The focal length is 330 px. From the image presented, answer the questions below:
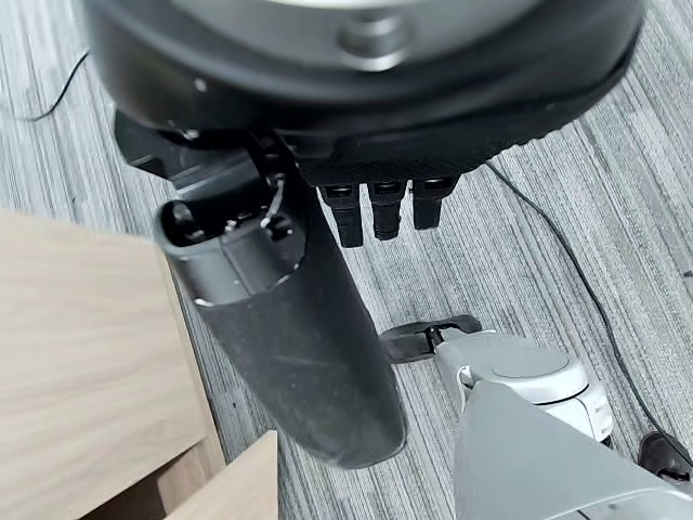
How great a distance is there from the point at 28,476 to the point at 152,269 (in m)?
0.331

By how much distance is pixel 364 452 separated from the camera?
4.25 inches

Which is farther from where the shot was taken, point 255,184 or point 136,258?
point 136,258

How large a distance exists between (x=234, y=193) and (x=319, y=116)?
0.086 feet

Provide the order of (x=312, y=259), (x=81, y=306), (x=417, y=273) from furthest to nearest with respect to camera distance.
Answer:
(x=417, y=273), (x=81, y=306), (x=312, y=259)

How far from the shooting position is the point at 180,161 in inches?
2.70

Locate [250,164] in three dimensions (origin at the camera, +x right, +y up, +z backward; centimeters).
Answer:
(-2.0, 2.2, -6.9)

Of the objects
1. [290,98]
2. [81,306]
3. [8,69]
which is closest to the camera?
[290,98]

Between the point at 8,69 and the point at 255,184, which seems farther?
the point at 8,69

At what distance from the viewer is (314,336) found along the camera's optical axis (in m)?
0.083

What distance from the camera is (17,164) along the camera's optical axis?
2.578 feet

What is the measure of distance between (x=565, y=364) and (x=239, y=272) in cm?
30.5

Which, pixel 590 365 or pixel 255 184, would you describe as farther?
pixel 590 365

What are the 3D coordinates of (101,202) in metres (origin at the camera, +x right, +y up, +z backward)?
(-0.528, 0.146, -0.712)

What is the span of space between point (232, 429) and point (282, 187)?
2.129 feet

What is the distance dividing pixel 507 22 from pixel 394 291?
57.4 centimetres

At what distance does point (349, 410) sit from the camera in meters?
0.098

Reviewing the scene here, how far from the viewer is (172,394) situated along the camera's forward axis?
525mm

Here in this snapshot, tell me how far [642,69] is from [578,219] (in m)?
0.287

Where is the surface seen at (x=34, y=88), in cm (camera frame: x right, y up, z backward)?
(-75.5, 43.9, -78.6)

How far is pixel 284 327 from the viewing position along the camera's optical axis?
0.256 ft

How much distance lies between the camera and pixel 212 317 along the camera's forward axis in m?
0.076

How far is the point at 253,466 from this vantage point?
560mm
